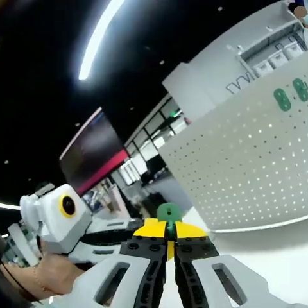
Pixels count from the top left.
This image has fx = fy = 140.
Could you check if the board seen at (271, 160) is closer to the camera than 0.39 m? True or false?
true
Work out how far pixel (263, 68) is from the camera's viewpoint.
From the lens, pixel (263, 68) is about 1.1 m away.
Estimate how far from the lens pixel (122, 81) is.
By my estimate, pixel (122, 81) is 2.5 m from the camera.
